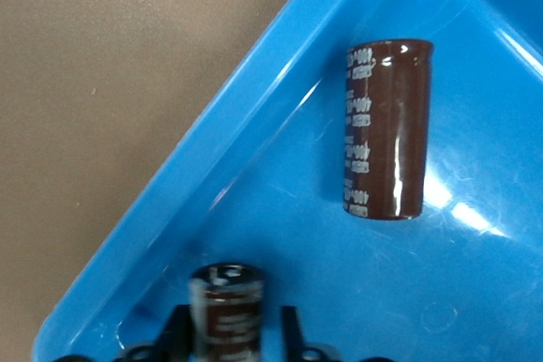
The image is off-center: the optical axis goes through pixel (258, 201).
(1) The camera defines the axes x forward, y right, z up. What's the position of the dark brown capacitor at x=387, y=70 relative to it in millimeters?
Solution: (120, 43, 43)
